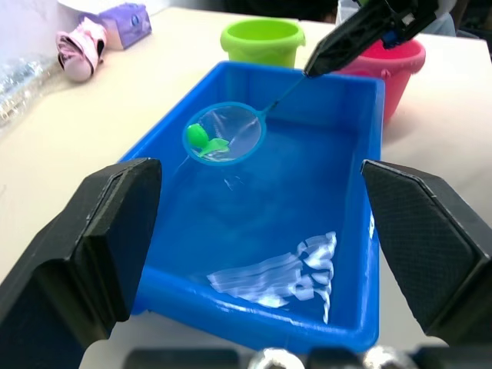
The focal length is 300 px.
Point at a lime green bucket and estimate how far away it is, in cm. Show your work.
Pixel: (254, 48)
Endpoints: (221, 35), (302, 45)
Span in the image = √((302 - 221)² + (45 - 35)²) = 82 px
Physical span ≈ 10.5 cm
Depth = focal length × physical span / span in the image = 300 × 10.5 / 82 = 38.4 cm
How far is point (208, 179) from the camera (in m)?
0.293
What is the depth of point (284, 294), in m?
0.209
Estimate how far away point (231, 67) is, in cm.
35.2
